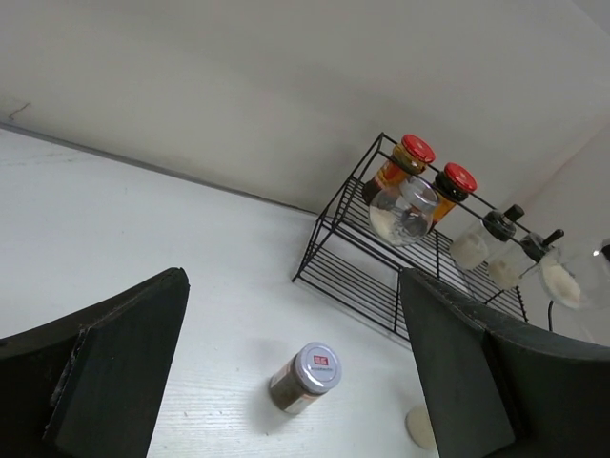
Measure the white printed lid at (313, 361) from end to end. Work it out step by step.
Real size: about 5.9 cm
Edges: (303, 347), (332, 386)
Size in pixels = sqrt((332 - 303)^2 + (386 - 347)^2) = 49 px
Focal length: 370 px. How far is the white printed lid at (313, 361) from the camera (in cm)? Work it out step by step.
Depth = focal length * real size / size in pixels = 370 * 5.9 / 49 = 44.6 cm
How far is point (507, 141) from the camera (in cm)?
80.8
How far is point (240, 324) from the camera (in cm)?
56.0
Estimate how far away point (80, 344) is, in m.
0.079
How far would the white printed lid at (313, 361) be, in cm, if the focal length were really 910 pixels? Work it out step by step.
Depth = focal length * real size / size in pixels = 910 * 5.9 / 49 = 109.6 cm
